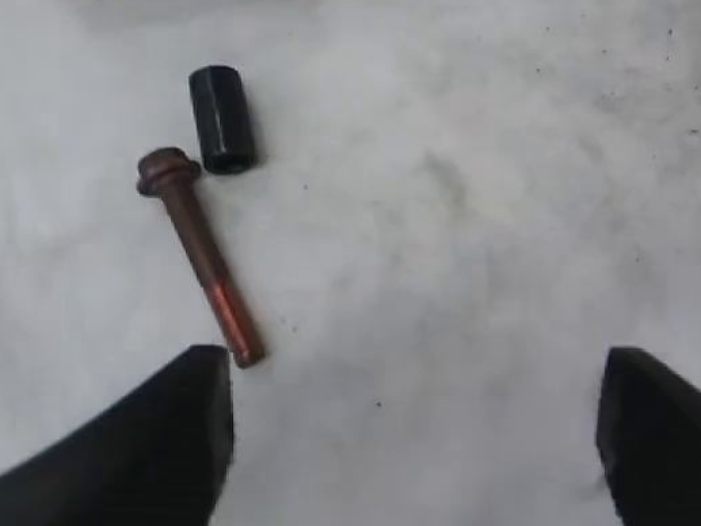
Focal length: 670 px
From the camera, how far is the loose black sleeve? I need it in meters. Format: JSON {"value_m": 0.216}
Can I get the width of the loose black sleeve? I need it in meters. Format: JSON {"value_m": 0.017}
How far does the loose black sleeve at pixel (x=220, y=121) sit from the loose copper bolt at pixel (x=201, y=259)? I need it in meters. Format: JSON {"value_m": 0.045}
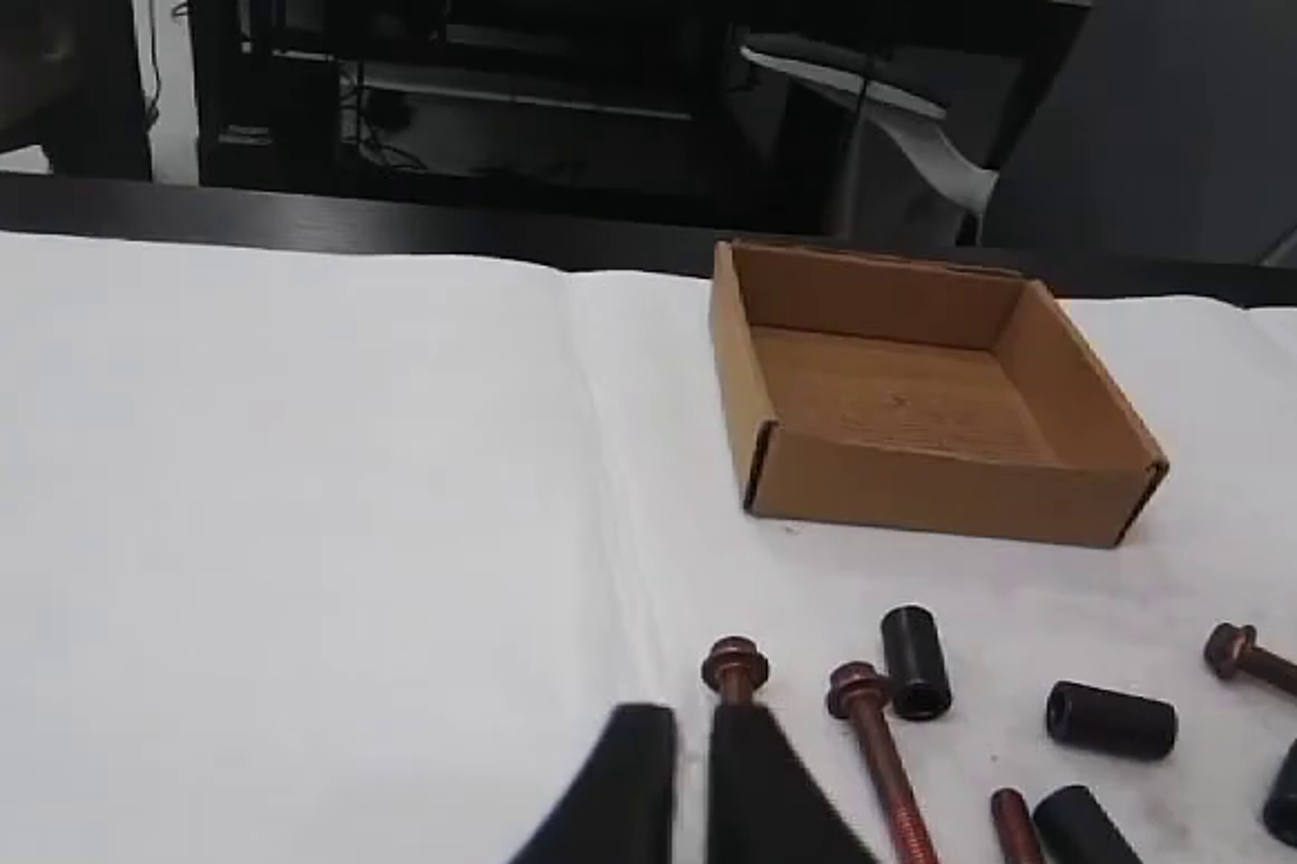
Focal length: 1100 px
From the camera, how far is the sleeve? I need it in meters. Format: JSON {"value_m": 0.329}
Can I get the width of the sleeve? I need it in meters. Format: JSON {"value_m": 0.017}
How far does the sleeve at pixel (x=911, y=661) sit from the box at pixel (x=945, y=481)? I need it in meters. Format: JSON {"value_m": 0.088}
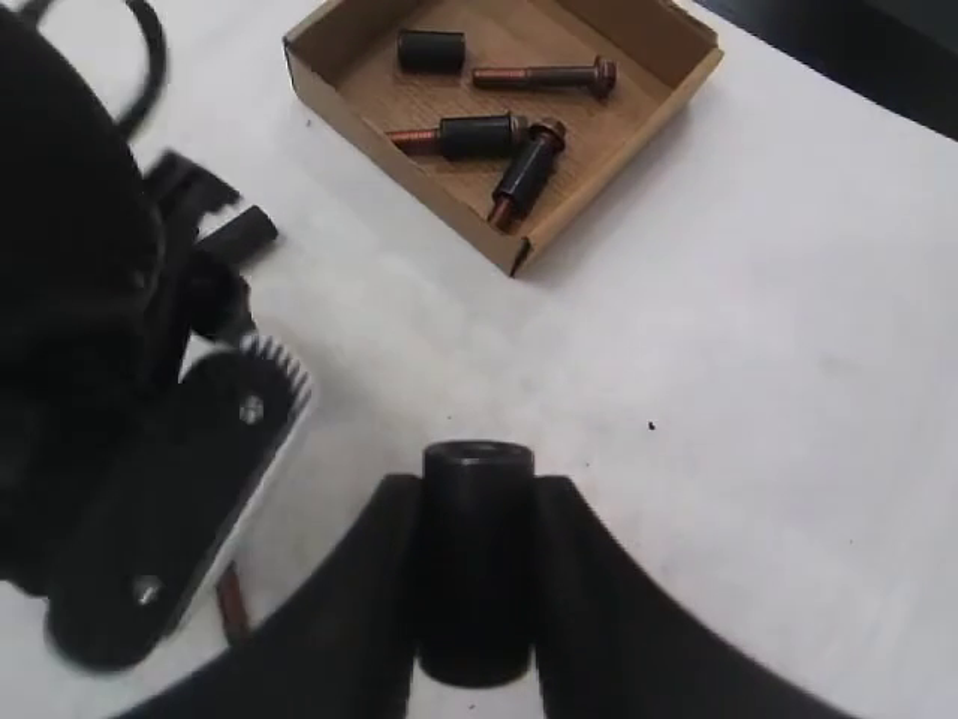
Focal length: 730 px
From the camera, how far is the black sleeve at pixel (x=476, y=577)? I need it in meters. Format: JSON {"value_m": 0.105}
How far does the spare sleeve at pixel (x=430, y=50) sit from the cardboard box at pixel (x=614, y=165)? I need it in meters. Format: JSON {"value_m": 0.119}
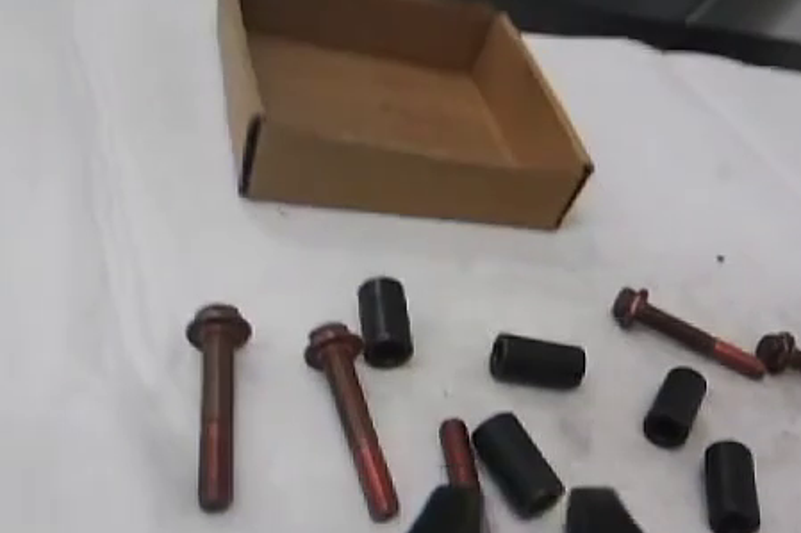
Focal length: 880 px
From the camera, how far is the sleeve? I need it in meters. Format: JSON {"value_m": 0.285}
